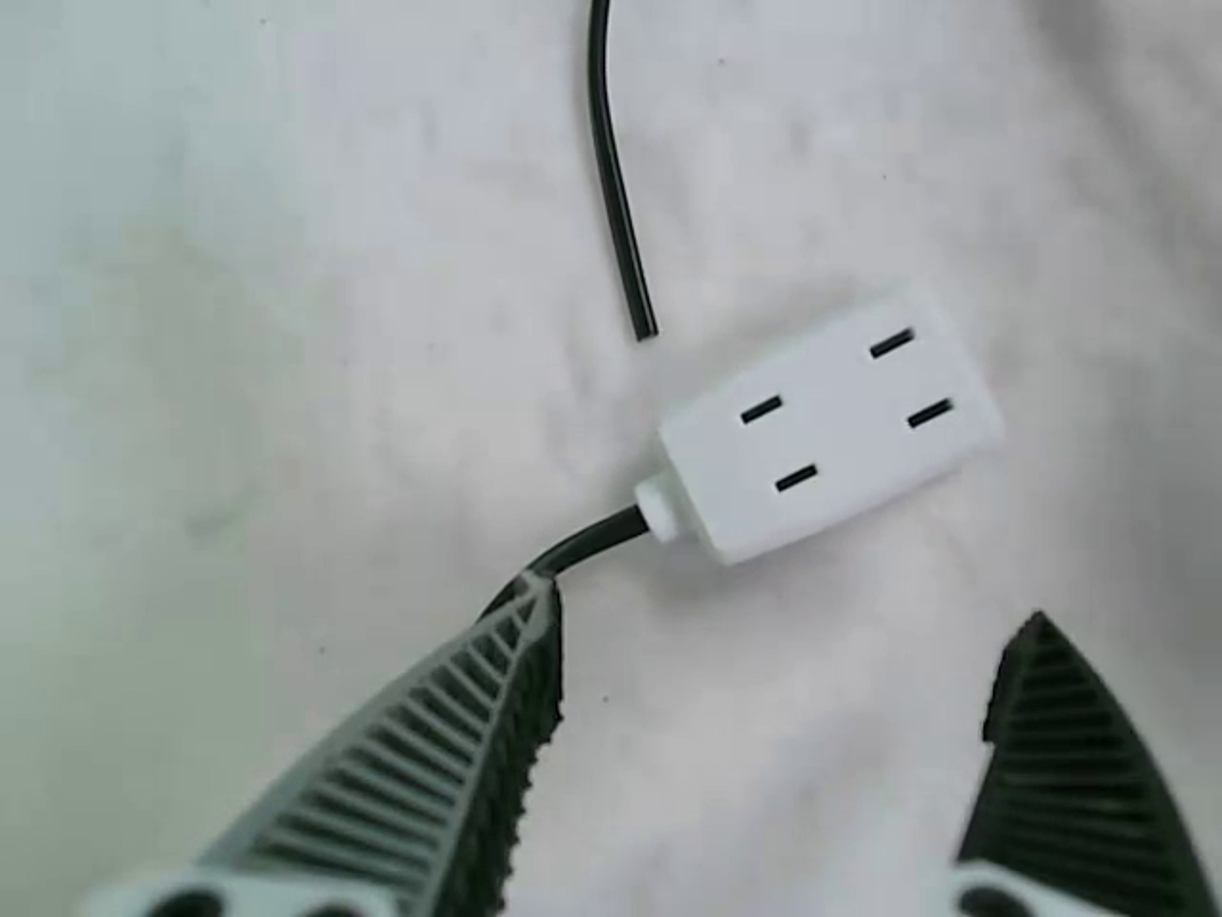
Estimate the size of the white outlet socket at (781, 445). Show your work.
True span ~ 5.6 cm
Edge pixels: (641, 514), (969, 355)
Span in pixels = sqrt((969 - 641)**2 + (514 - 355)**2) = 365 px
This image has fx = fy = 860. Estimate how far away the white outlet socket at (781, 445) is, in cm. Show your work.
Depth = focal length * true span / span in pixels = 860 * 5.6 / 365 = 13.2 cm
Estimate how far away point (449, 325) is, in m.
0.161
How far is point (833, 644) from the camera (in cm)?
14.5
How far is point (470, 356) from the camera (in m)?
0.160
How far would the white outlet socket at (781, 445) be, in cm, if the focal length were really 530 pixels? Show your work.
Depth = focal length * true span / span in pixels = 530 * 5.6 / 365 = 8.1 cm
